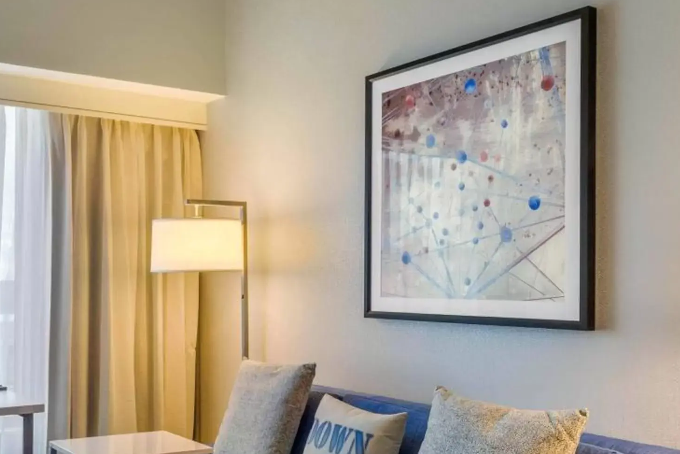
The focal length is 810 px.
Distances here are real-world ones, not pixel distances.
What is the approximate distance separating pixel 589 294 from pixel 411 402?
0.77 m

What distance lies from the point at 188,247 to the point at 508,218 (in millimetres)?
1448

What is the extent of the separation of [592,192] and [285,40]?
1.84 meters

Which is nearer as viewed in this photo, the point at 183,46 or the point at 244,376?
the point at 244,376

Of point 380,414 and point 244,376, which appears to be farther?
point 244,376

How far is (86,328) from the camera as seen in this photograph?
3.96 m

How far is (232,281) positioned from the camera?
425 centimetres

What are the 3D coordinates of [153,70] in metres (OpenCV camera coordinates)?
(-0.95, -0.80, 4.07)

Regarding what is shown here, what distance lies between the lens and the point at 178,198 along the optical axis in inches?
172

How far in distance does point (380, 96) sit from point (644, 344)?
1.41 meters

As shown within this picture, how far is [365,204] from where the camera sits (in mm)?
3388

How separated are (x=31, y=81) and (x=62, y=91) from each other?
6.3 inches

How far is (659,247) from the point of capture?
2.47m

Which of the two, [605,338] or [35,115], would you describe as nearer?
[605,338]

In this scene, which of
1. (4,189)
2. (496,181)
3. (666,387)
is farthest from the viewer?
(4,189)

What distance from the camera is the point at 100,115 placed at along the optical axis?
4.12 m

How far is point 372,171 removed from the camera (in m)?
3.37

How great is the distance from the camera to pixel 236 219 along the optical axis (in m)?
3.97

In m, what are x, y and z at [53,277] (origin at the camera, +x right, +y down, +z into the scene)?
(-1.46, 0.25, 3.94)

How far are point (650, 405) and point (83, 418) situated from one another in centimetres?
267

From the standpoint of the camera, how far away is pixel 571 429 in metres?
2.16

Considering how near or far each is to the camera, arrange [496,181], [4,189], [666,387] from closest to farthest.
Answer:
[666,387] < [496,181] < [4,189]

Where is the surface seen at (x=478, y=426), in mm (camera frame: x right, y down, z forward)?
(371, 547, 2259)
